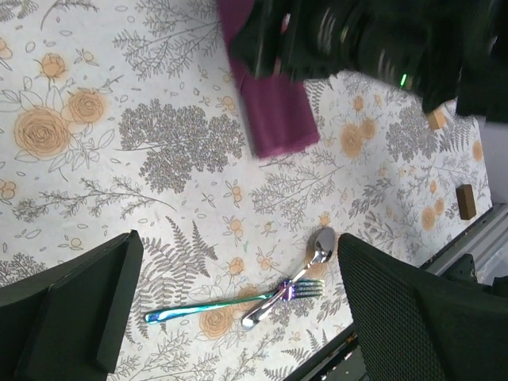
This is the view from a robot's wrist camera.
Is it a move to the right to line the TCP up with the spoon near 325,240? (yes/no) Yes
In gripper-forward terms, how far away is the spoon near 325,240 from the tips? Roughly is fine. 0.15 m or so.
